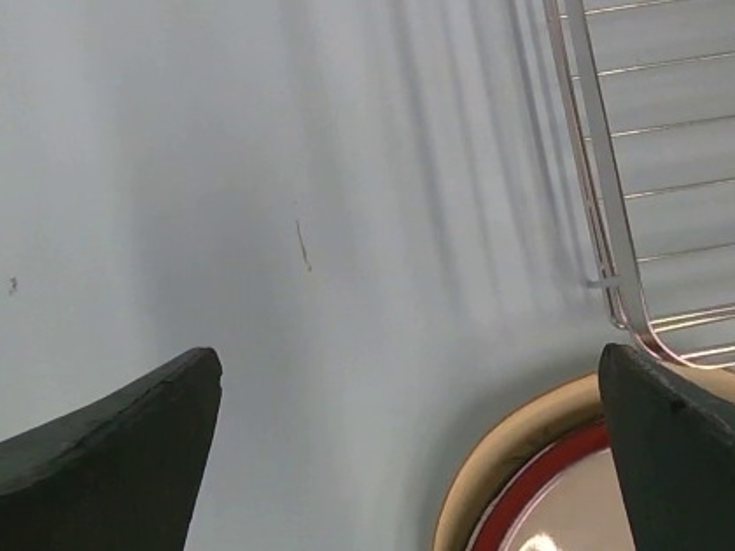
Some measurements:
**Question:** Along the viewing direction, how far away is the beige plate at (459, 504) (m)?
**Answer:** The z-distance from the camera to the beige plate at (459, 504) is 0.296 metres.

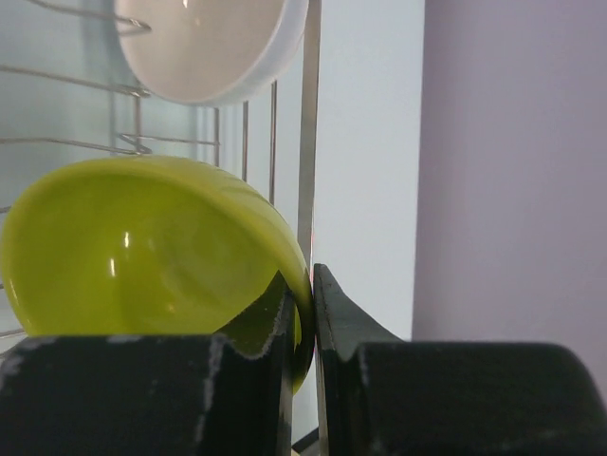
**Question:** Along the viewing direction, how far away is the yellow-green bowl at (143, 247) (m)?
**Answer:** The z-distance from the camera to the yellow-green bowl at (143, 247) is 0.165 metres.

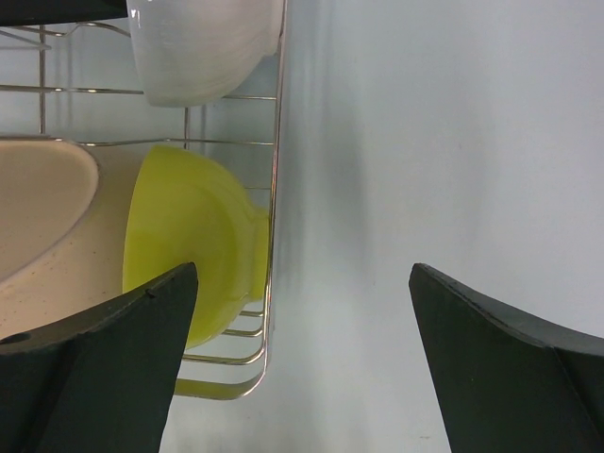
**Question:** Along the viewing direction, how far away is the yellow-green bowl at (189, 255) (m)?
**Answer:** The z-distance from the camera to the yellow-green bowl at (189, 255) is 0.170 metres.

